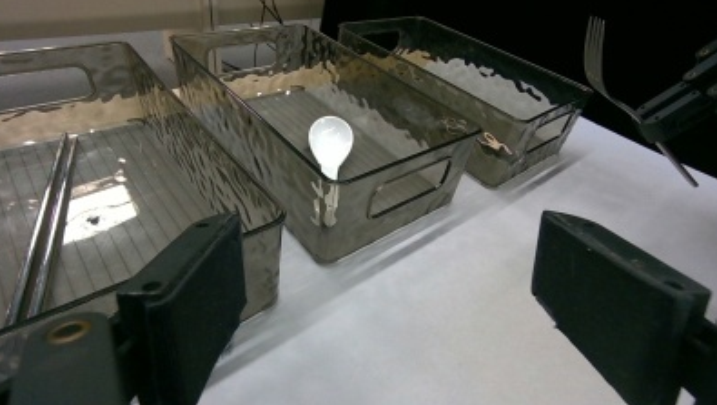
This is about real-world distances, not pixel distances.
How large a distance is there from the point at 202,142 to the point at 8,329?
160 mm

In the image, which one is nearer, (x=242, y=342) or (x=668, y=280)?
(x=668, y=280)

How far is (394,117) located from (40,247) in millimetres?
298

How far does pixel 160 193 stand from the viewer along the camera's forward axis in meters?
0.31

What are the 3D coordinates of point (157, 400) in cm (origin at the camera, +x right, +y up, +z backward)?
(-3.5, -3.4, -6.7)

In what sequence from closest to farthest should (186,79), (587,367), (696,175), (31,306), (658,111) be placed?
(31,306), (587,367), (658,111), (186,79), (696,175)

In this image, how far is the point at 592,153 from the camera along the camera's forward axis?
478 mm

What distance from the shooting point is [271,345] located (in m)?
0.23

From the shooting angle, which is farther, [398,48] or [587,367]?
[398,48]

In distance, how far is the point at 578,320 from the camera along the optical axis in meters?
0.08

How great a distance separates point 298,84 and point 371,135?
0.422 feet

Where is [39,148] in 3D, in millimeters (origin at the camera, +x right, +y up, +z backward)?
(-271, 46, -332)

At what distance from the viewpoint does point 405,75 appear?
415 millimetres

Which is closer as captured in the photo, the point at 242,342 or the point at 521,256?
the point at 242,342

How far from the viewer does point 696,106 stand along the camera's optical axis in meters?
0.28

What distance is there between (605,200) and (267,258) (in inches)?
14.10

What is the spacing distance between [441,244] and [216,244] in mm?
256

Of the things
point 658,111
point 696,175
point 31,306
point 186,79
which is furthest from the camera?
point 696,175

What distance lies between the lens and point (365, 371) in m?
0.23

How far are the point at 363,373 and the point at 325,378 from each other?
2.2cm

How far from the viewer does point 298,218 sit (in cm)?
28.1

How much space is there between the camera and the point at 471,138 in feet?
1.00

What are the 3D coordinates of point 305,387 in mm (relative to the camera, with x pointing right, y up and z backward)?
(-29, -102, -215)
